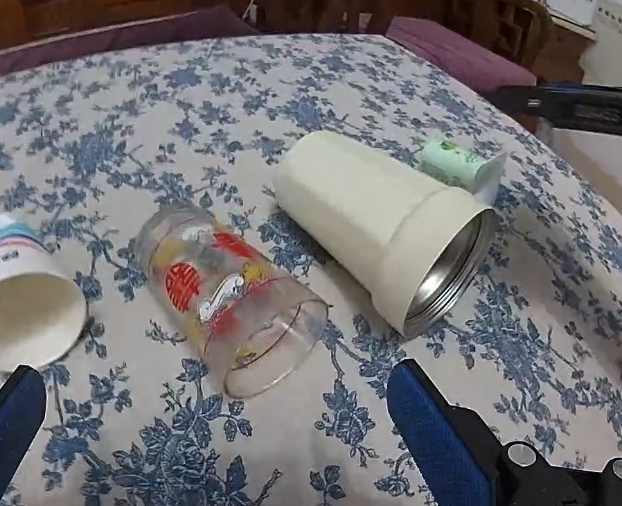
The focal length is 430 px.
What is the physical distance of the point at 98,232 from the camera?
283 millimetres

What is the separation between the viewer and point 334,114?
46.7 centimetres

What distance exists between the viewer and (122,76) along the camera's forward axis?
0.479 metres

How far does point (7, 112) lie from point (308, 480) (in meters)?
0.497

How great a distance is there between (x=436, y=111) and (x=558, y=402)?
0.392 metres

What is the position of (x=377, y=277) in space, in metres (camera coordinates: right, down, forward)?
(0.037, 0.013, 0.234)

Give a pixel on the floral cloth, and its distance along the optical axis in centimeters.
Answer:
(219, 504), 17.5 centimeters

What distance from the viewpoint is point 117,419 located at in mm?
194

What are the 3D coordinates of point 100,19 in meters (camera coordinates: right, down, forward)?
(-0.568, -0.675, 0.973)

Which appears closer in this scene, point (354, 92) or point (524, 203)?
point (524, 203)

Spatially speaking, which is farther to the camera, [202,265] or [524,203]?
[524,203]

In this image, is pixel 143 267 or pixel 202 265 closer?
pixel 202 265

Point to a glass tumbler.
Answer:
(236, 299)

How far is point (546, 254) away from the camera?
1.157 feet

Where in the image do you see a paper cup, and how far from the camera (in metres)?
(21, 292), 0.178 metres

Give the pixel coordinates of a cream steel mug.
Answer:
(385, 227)

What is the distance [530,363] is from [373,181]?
168 millimetres

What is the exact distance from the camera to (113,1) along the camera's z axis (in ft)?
3.173

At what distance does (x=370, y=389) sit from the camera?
0.770ft

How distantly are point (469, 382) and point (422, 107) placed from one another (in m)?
0.389

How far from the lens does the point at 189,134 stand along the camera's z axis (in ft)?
1.295
